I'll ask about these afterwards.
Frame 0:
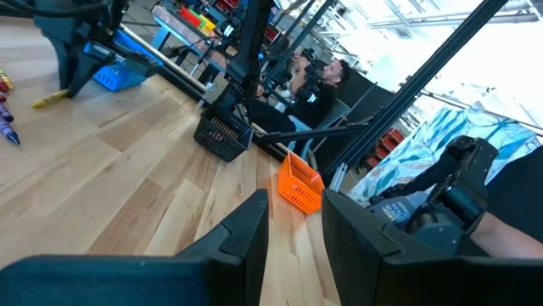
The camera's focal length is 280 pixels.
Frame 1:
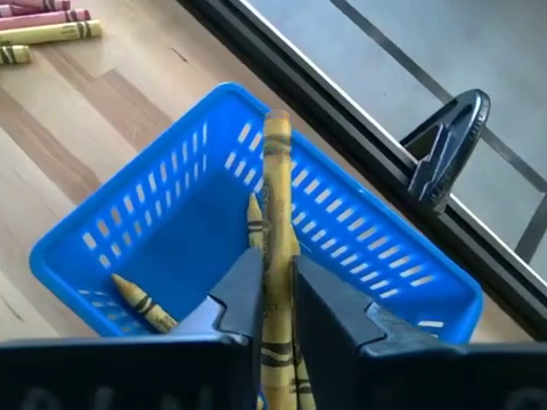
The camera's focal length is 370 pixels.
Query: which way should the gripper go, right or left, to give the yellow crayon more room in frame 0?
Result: right
